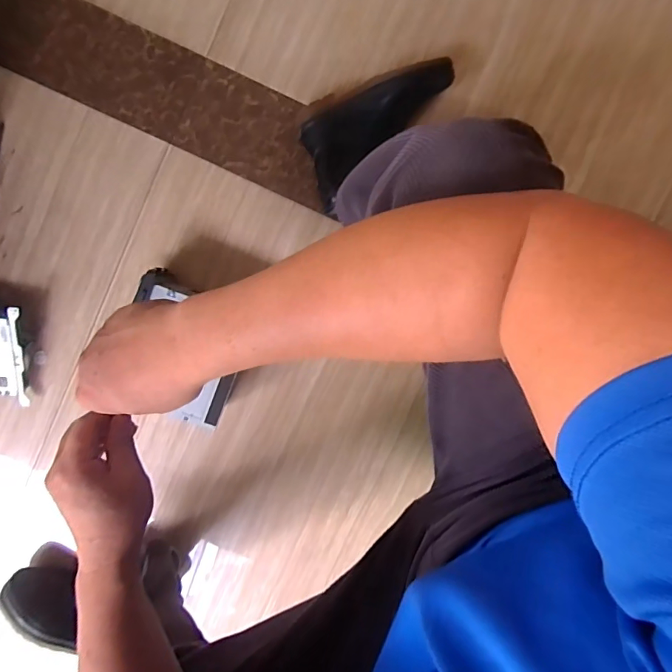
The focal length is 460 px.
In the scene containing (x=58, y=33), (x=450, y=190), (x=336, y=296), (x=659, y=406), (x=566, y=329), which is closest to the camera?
(x=659, y=406)

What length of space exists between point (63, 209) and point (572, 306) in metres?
0.81

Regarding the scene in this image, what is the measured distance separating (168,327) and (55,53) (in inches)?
27.83

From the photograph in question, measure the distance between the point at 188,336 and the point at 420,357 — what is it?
14.4 centimetres

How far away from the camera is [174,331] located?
29.4cm

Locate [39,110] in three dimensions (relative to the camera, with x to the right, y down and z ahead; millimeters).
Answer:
(-490, -373, 724)

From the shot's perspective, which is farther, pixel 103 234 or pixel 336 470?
pixel 336 470

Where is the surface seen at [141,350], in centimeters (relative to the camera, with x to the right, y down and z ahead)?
(-13.0, 0.9, 30.5)

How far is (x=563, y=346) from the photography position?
194mm

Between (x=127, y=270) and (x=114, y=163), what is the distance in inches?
7.04

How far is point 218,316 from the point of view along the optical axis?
0.944 feet

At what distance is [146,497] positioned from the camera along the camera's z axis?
1.262 ft

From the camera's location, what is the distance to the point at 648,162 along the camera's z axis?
787 millimetres

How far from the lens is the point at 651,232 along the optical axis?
0.21 m

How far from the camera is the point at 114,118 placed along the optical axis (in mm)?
733

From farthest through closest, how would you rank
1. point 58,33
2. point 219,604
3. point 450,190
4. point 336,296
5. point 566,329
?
point 219,604 → point 58,33 → point 450,190 → point 336,296 → point 566,329

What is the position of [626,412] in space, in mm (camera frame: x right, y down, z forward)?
(97, 25, 162)

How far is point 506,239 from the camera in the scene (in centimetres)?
23.2

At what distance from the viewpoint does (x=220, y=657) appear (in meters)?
0.48

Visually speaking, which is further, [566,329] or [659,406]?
[566,329]

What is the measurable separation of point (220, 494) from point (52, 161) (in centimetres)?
63.7

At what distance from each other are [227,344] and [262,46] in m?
0.66
